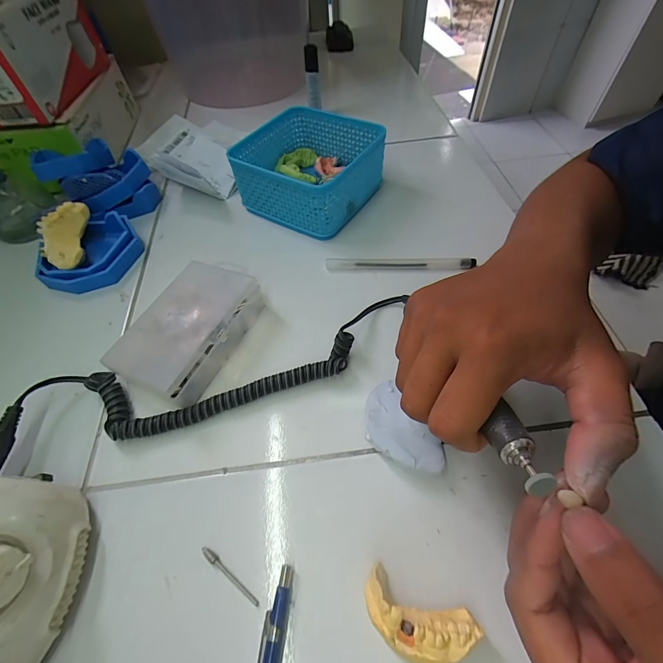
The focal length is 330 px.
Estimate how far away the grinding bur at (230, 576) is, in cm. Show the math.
Opposite edges: (202, 547), (259, 604)
Actual size across the view ~ 4.8 cm
Size in the image = sqrt((259 - 202)**2 + (604 - 547)**2) = 81 px
Depth = focal length * actual size / size in the image = 330 * 4.8 / 81 = 19.6 cm
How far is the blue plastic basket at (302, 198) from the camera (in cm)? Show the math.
Opposite edges: (227, 156), (383, 156)
Actual size across the view ~ 17.5 cm
Size in the image = 383 - 227 = 156 px
Depth = focal length * actual size / size in the image = 330 * 17.5 / 156 = 37.0 cm
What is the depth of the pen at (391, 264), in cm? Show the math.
Opposite edges: (326, 264), (476, 264)
Actual size across the view ~ 14.7 cm
Size in the image = 476 - 326 = 150 px
Depth = focal length * actual size / size in the image = 330 * 14.7 / 150 = 32.3 cm
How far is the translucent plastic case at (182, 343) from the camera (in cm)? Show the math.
Opposite edges: (232, 269), (144, 389)
Actual size across the view ~ 12.2 cm
Size in the image = sqrt((232 - 144)**2 + (389 - 269)**2) = 149 px
Depth = focal length * actual size / size in the image = 330 * 12.2 / 149 = 27.0 cm
